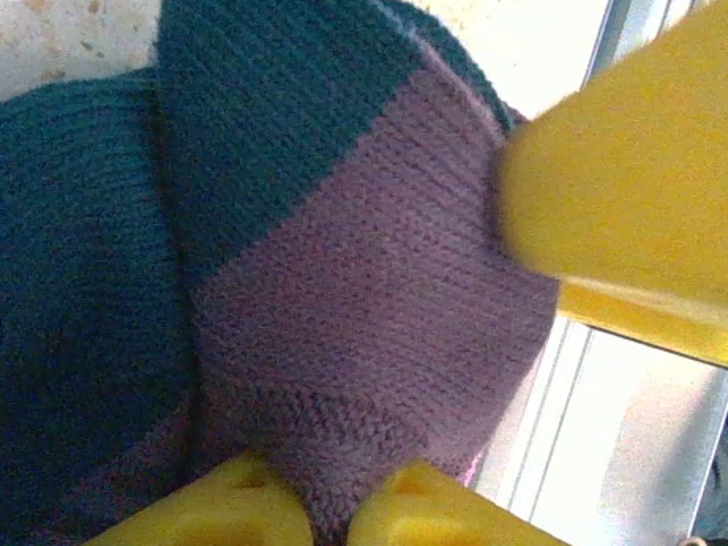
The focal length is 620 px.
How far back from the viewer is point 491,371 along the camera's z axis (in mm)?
86

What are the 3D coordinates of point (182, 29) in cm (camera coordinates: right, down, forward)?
(-2.0, -2.7, 6.6)

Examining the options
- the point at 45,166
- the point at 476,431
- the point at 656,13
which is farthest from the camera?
the point at 656,13

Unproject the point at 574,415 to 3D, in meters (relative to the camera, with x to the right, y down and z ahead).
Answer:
(0.093, 0.064, 0.282)

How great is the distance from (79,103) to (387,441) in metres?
0.056

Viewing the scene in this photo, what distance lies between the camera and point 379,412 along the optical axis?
0.077 m

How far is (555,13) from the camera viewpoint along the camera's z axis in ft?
0.602

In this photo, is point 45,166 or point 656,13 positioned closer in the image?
point 45,166

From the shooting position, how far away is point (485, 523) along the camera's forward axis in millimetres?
70

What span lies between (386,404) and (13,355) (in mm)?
46

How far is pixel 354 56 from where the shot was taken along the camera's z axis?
0.216 ft

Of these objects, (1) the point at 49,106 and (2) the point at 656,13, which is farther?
(2) the point at 656,13

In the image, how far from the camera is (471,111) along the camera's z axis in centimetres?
7.0

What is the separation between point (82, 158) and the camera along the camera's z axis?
7.2cm

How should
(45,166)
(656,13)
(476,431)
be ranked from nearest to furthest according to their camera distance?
(45,166)
(476,431)
(656,13)

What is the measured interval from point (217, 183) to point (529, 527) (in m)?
0.053

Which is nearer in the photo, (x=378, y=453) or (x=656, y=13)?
(x=378, y=453)

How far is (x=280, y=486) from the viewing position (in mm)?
79

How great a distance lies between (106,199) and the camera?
0.074 metres

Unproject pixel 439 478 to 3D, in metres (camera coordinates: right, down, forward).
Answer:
(0.010, 0.027, 0.080)

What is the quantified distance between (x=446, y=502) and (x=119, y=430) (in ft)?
0.143

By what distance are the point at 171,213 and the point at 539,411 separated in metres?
0.204
